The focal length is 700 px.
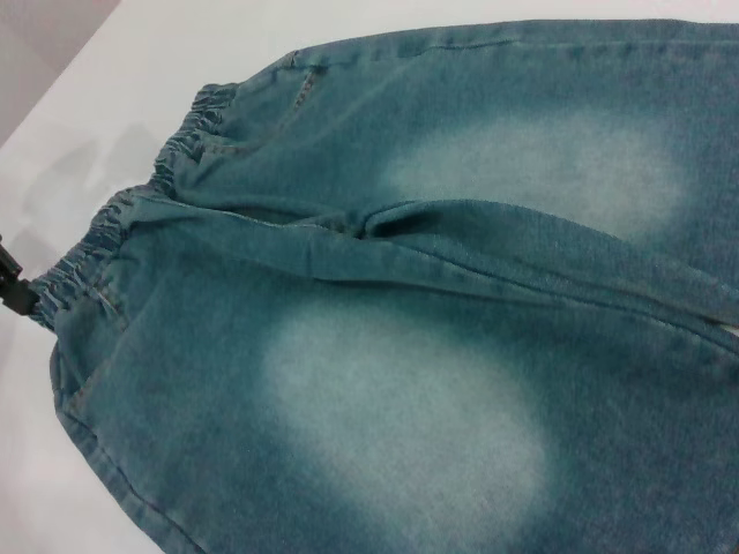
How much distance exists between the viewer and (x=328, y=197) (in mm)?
429

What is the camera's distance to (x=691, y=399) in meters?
0.258

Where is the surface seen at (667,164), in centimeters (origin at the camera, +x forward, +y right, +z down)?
(32.1, 13.2, -5.2)

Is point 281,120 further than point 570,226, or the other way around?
point 281,120

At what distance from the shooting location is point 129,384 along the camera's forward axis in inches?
16.37

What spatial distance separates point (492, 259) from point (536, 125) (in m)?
0.092

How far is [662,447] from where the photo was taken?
255 millimetres

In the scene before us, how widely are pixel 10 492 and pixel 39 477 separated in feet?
0.086

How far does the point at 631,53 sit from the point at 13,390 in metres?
0.467

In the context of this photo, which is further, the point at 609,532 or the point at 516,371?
the point at 516,371

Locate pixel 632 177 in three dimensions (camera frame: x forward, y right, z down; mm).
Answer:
(327, 118, -47)

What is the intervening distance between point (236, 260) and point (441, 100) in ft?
0.525

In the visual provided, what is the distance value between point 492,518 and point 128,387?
241mm

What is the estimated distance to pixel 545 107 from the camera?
0.379 meters

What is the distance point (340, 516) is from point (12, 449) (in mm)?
283

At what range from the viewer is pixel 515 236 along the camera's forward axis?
0.327 metres

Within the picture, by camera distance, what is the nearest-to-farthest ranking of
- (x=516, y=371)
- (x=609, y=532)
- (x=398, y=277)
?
1. (x=609, y=532)
2. (x=516, y=371)
3. (x=398, y=277)

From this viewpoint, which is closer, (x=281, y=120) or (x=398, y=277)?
(x=398, y=277)

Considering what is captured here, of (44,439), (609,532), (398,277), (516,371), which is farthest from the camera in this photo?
(44,439)

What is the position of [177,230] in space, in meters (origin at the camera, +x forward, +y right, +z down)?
(0.479, -0.137, -0.033)

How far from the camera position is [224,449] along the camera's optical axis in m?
0.357

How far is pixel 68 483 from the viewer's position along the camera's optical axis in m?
0.422

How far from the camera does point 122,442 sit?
39.3 cm
